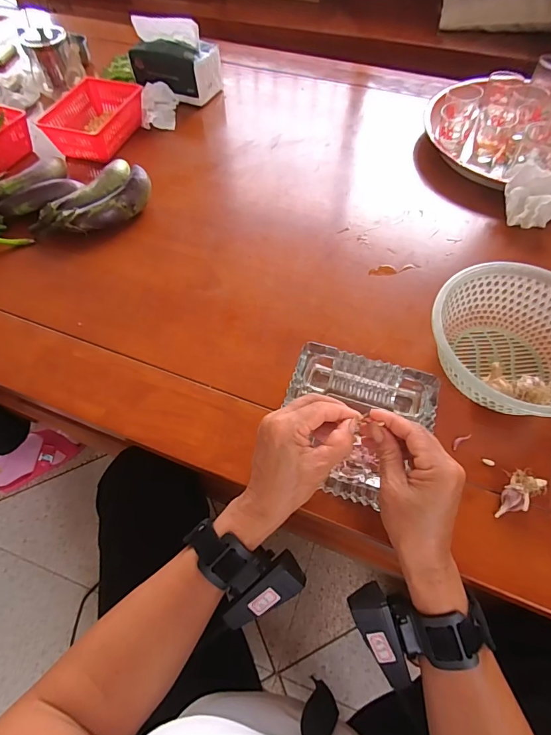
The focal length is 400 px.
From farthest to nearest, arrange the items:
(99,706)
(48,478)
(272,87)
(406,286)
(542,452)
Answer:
(48,478), (272,87), (406,286), (542,452), (99,706)

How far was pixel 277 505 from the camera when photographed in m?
0.31

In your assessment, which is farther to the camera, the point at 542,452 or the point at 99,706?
the point at 542,452

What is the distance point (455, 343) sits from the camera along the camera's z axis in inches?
18.55

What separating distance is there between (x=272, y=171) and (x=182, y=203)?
6.08 inches

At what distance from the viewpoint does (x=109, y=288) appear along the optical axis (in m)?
0.53

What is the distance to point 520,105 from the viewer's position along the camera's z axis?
25.54 inches

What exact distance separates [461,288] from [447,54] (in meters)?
1.26

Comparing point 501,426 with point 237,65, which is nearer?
point 501,426

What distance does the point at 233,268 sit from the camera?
0.54m

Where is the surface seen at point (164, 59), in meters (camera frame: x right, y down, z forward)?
(-0.198, -0.547, 0.706)

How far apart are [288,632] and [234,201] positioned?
0.80m

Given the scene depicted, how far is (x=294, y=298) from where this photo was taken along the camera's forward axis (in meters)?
0.52

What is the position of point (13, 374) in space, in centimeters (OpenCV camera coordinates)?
(-30.0, 0.8, 45.8)

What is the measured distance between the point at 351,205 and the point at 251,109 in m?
0.42

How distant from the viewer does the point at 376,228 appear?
57.4cm

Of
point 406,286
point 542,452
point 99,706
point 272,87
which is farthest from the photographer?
point 272,87

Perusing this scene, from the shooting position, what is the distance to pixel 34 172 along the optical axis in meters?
0.60

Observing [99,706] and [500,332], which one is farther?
[500,332]

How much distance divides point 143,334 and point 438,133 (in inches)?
22.07

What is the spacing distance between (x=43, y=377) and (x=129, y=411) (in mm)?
113

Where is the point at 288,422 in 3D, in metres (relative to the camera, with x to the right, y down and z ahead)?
(0.011, 0.043, 0.317)

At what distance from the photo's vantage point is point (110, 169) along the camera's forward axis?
0.59m
